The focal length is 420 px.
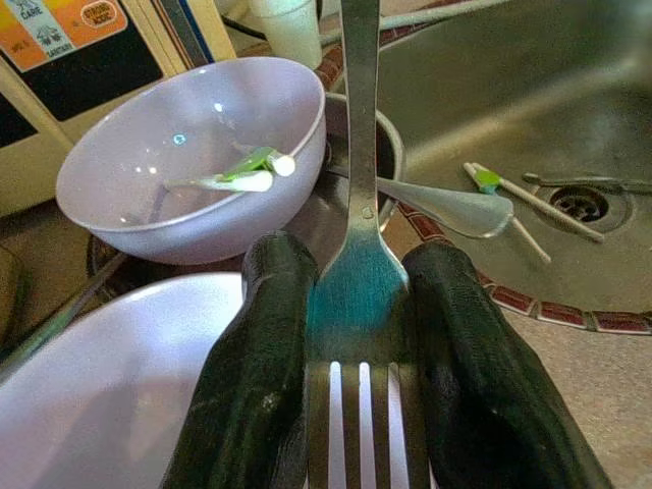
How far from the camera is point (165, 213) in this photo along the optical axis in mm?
219

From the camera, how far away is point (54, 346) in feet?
0.48

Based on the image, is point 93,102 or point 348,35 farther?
point 93,102

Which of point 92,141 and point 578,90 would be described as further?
point 578,90

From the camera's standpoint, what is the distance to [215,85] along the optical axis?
0.822 ft

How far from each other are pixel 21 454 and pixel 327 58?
13.78 inches

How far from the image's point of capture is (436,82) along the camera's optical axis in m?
0.42

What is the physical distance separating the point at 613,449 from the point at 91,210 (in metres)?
0.24

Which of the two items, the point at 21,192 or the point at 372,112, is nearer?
the point at 372,112

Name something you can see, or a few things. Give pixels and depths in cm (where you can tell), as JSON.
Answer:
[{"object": "green-and-white utensil", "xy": [250, 173], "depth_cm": 15.1}, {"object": "spoon", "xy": [448, 204]}, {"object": "metal fork", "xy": [359, 153], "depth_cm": 9.6}]

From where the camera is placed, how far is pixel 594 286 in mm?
351

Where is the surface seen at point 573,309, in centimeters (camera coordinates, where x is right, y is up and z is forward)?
(10.5, -2.8, 17.5)

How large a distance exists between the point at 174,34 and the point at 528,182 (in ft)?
1.19

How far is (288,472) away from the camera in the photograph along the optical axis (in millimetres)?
64

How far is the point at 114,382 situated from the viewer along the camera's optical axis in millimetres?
157

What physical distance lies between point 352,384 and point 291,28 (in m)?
0.32

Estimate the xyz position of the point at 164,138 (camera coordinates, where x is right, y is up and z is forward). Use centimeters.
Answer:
(-9.8, 6.3, 24.3)

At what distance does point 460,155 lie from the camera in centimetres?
46.7
